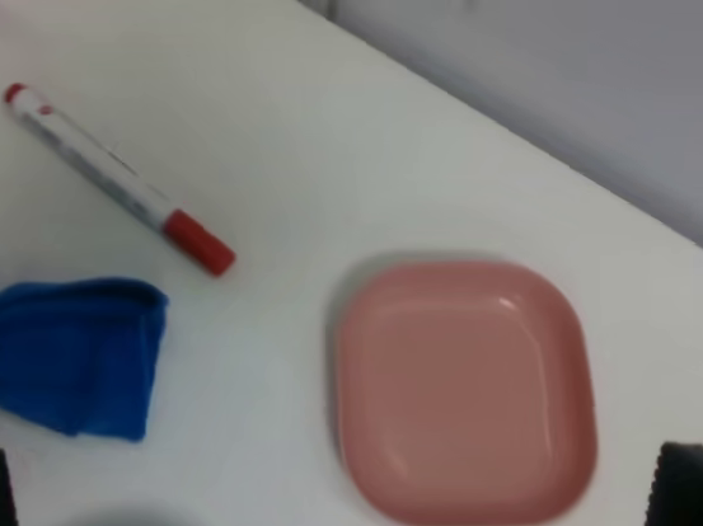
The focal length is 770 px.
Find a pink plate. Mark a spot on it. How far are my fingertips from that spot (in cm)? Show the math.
Where the fingertips would meet: at (344, 498), depth ≈ 12.0 cm
Pink plate: at (465, 388), depth ≈ 39.8 cm
Forward = object depth − fingertip depth = 39.8 − 12.0 = 27.8 cm
Right of the fingertips ≈ 6.8 cm
Down from the fingertips ≈ 1.2 cm
Straight-line distance = √(forward² + right² + down²) = √(27.8² + 6.8² + 1.2²) = 28.6 cm
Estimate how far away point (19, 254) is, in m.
0.388
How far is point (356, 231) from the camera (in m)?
0.417
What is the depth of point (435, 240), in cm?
42.2
